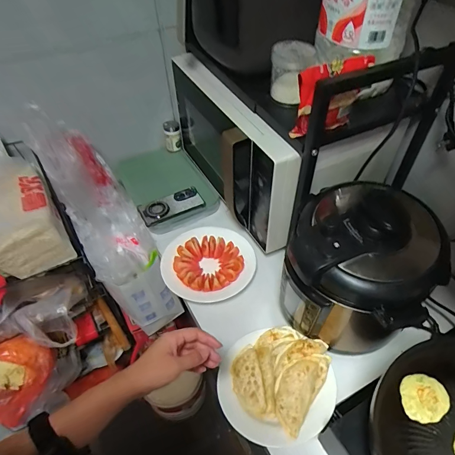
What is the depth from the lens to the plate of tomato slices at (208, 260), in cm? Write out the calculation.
Edge pixels: (160, 265), (257, 265)
Physical size across the line of sight ~ 23.3 cm
Apparent size = 257 - 160 = 97 px
Focal length ~ 340 px
Distance = focal length * physical size / apparent size = 340 * 23.3 / 97 = 81.7 cm
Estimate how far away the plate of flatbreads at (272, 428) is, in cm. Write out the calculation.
Edge pixels: (216, 388), (337, 388)
Physical size across the line of sight ~ 22.9 cm
Apparent size = 337 - 216 = 121 px
Distance = focal length * physical size / apparent size = 340 * 22.9 / 121 = 64.3 cm
